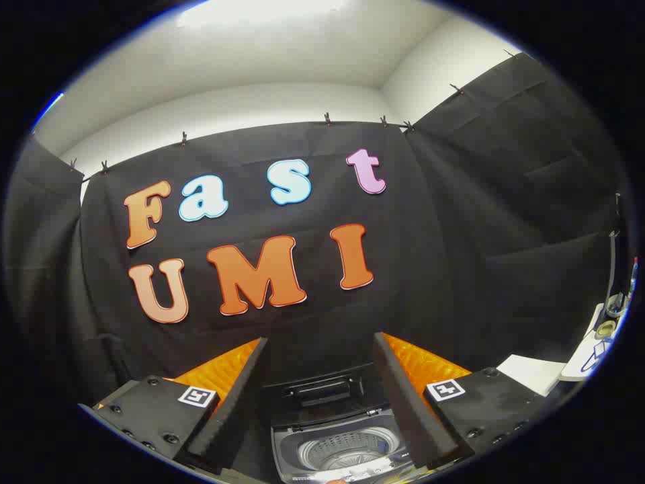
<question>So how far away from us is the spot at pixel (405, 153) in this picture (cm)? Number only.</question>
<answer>118</answer>
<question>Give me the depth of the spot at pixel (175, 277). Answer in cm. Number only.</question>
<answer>76</answer>
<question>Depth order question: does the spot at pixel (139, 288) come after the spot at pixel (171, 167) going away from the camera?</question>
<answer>No</answer>
